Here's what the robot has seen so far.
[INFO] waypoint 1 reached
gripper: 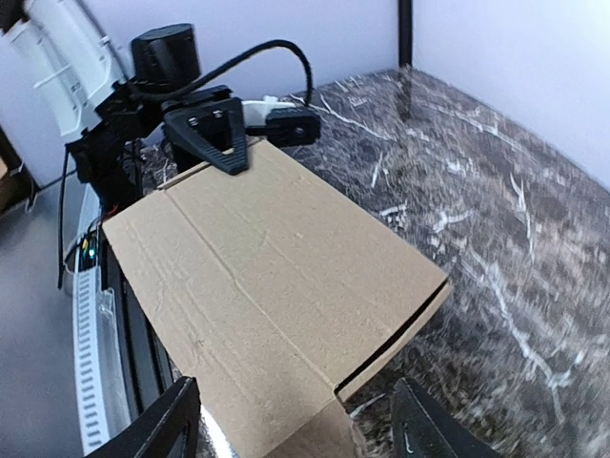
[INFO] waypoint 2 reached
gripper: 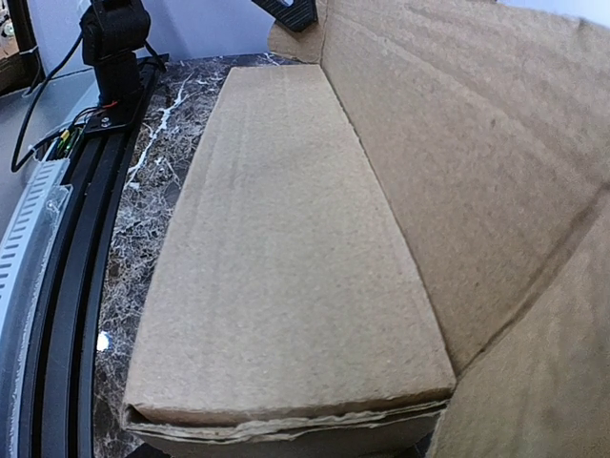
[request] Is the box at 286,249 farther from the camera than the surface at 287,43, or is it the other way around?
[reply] The surface at 287,43
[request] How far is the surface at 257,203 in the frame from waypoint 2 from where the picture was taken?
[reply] Approximately 7.5 centimeters
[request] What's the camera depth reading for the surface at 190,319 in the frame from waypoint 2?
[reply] Approximately 5.1 centimeters
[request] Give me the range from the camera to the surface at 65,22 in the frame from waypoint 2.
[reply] Approximately 42.7 centimeters
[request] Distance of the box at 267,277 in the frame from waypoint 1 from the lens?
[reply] Approximately 16.8 centimeters
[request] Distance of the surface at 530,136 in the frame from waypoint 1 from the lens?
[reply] Approximately 49.5 centimeters
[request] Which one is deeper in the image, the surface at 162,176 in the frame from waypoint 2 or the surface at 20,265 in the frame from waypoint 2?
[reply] The surface at 162,176 in the frame from waypoint 2
